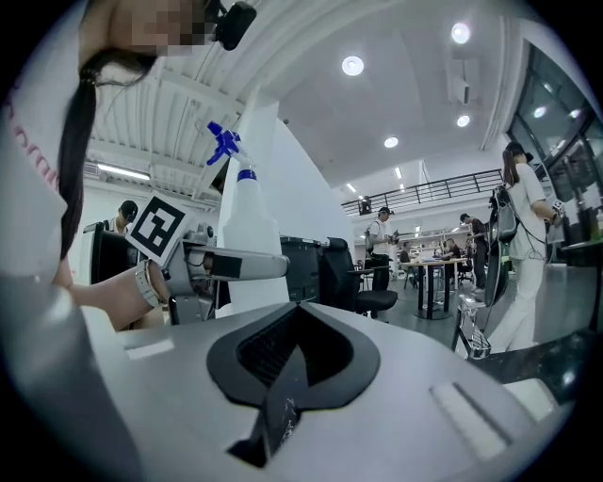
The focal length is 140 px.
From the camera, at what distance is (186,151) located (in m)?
1.734

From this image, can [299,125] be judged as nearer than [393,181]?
Yes

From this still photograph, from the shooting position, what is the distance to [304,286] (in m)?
1.177

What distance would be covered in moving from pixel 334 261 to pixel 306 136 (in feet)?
17.849

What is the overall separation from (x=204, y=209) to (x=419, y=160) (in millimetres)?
8240

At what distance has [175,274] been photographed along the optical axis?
111mm

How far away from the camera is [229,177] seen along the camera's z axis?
0.762 metres

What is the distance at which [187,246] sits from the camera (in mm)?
121

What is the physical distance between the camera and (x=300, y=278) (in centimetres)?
115.4

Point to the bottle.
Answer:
(247, 225)

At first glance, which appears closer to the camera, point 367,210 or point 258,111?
point 258,111

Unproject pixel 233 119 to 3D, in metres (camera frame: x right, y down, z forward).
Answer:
(-0.745, -1.298, 1.185)

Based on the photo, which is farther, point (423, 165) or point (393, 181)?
point (393, 181)

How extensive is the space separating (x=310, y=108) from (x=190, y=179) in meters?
4.177

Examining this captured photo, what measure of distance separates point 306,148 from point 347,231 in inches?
161.79

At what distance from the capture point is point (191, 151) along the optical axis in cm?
177.0

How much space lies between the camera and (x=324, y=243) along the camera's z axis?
1.496 m

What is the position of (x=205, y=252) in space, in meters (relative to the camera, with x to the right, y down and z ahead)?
(-0.095, 0.014, 0.125)
